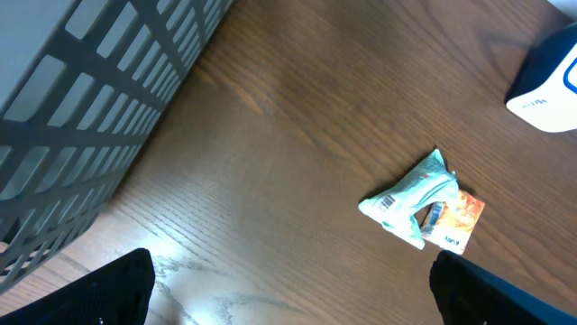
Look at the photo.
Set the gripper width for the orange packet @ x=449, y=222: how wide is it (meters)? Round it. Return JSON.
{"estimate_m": 0.06}

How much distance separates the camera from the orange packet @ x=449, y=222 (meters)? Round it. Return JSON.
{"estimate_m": 0.36}

